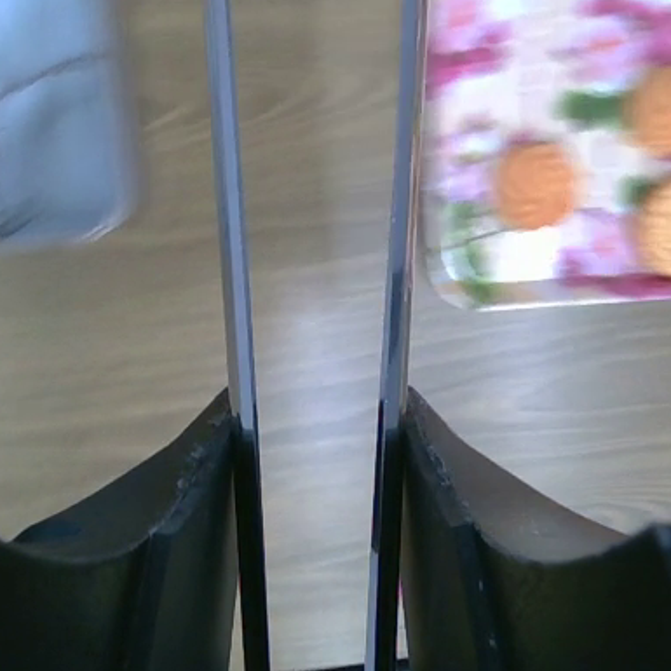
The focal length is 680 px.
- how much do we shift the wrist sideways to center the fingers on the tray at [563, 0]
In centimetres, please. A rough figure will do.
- 11 centimetres to the right.
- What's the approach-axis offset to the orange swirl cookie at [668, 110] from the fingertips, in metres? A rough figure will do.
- Roughly 0.18 metres.
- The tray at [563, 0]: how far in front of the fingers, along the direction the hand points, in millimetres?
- Still 221 millimetres.
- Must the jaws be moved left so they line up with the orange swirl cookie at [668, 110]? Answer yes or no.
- No
